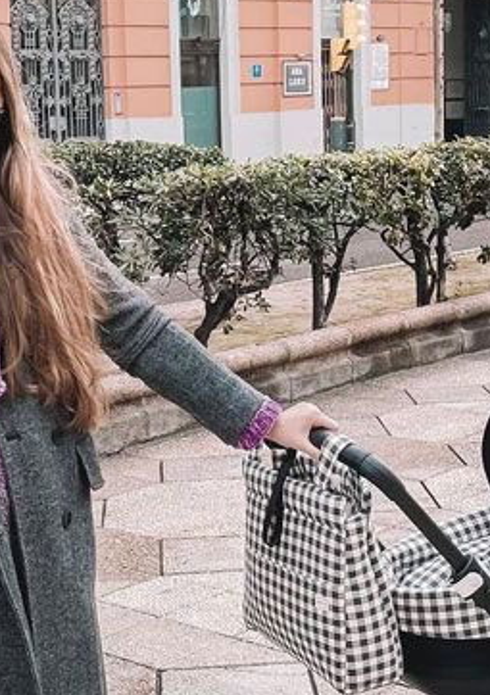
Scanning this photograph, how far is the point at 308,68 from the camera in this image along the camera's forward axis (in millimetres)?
27401

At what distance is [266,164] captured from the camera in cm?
935

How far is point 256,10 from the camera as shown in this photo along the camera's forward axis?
2665 cm

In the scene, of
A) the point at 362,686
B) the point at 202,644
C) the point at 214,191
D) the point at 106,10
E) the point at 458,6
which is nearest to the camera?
the point at 362,686

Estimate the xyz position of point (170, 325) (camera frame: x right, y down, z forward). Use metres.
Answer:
(-0.15, -0.04, 3.08)

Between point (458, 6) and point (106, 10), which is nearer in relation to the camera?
point (106, 10)

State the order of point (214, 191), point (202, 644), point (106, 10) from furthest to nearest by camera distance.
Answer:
point (106, 10)
point (214, 191)
point (202, 644)

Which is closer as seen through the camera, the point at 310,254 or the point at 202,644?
the point at 202,644

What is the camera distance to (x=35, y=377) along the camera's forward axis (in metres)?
2.79

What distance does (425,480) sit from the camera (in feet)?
23.7

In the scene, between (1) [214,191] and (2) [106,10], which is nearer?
(1) [214,191]

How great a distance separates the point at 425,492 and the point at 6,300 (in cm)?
451

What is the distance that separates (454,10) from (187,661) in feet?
91.9

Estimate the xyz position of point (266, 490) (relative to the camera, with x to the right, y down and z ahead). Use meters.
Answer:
(0.04, 0.28, 3.04)

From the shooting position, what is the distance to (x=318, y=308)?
9733 millimetres

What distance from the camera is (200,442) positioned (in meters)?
8.10

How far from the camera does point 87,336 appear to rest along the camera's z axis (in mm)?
2857

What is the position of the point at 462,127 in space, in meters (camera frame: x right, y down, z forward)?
(4.50, -4.56, 32.68)

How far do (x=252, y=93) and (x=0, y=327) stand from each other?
24441 mm

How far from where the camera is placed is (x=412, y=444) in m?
7.89

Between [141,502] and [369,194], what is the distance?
3.32 meters

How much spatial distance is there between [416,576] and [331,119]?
25.6 m

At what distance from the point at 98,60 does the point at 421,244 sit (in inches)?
595
